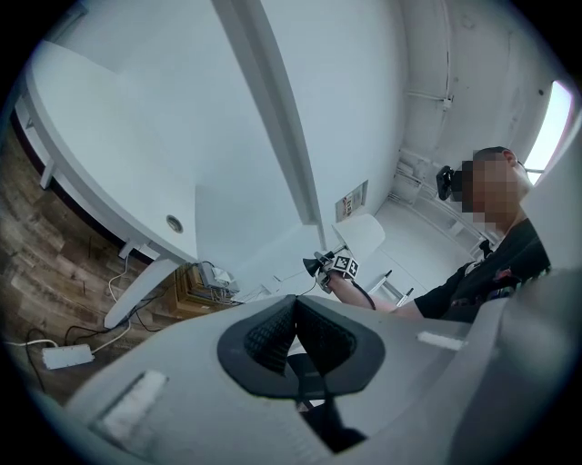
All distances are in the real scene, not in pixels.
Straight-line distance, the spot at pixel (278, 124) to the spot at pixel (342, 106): 0.47 m.
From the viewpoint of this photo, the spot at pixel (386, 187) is 1.92 m away.
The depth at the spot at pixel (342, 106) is 0.73 m.
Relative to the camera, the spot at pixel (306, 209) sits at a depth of 1.38 m.
